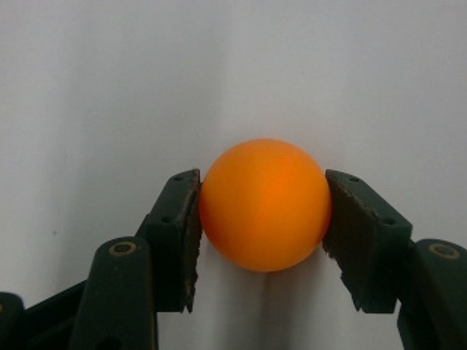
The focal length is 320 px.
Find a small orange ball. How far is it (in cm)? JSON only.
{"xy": [264, 203], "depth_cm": 7.2}
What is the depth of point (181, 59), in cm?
13.1
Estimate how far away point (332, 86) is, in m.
0.123
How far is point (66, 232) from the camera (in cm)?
12.6
